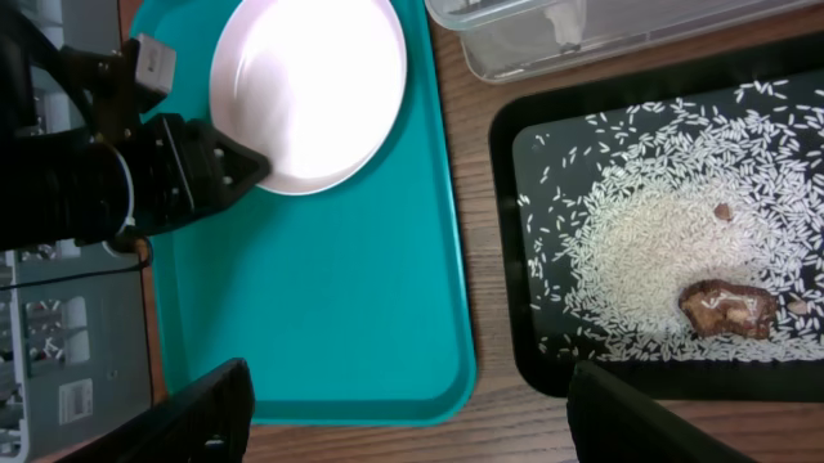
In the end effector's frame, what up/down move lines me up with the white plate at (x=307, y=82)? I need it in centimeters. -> It's 3.8cm up.
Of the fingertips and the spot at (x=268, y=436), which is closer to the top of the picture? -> The fingertips are closer to the top edge than the spot at (x=268, y=436).
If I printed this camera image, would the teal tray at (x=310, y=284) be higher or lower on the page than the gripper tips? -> The teal tray at (x=310, y=284) is higher in the camera image.
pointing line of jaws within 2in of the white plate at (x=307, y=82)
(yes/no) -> No
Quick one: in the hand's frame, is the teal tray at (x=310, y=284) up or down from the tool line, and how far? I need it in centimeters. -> Shift 11.9cm down.
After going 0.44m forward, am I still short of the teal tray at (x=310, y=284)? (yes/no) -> No
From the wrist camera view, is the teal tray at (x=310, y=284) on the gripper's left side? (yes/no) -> Yes
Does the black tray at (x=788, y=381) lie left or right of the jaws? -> Right, judging by the image.
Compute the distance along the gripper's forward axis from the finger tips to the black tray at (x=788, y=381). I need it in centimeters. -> Approx. 11.3cm.
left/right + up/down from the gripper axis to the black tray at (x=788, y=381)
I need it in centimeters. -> Move the gripper 22.1cm right and 11.0cm down.
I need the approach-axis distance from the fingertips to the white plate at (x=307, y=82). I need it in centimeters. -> Roughly 29.8cm.
